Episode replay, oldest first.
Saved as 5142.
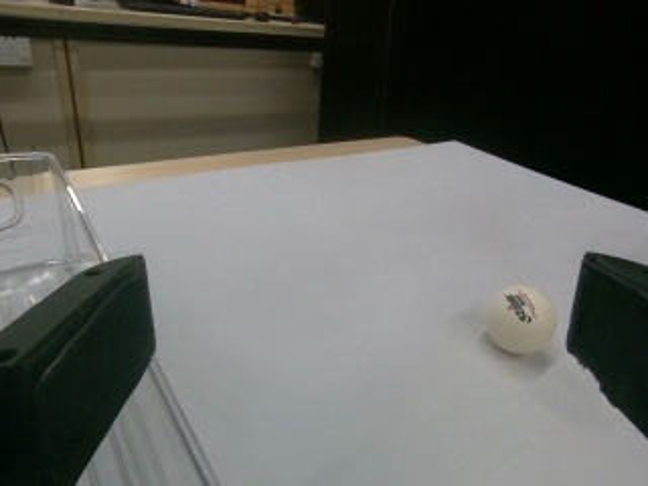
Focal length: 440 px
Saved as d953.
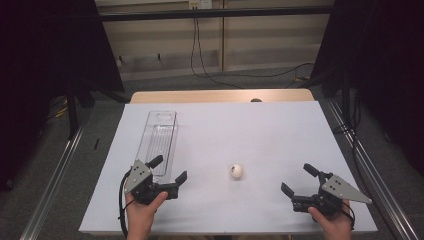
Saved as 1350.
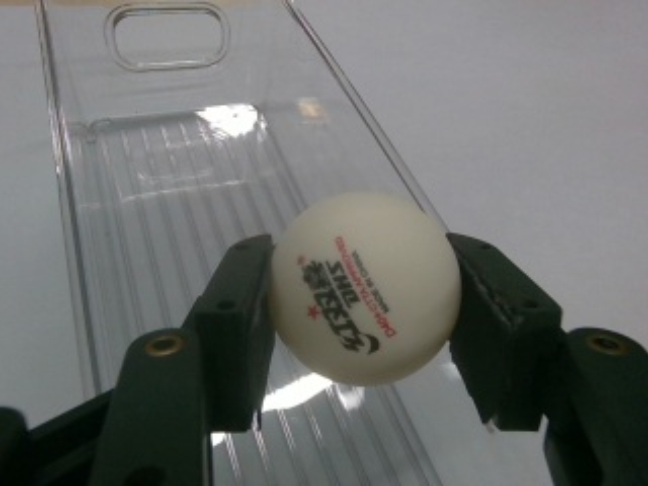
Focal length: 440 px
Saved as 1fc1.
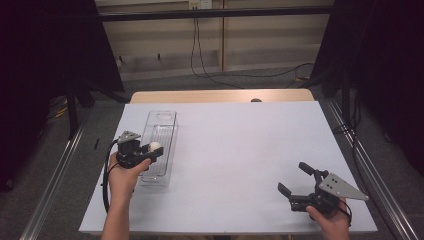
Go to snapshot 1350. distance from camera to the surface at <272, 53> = 9 inches.
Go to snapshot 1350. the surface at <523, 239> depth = 9 inches.
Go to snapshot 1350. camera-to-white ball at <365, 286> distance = 3 inches.
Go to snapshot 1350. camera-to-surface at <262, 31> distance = 8 inches.
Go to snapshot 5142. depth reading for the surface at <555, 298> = 13 inches.
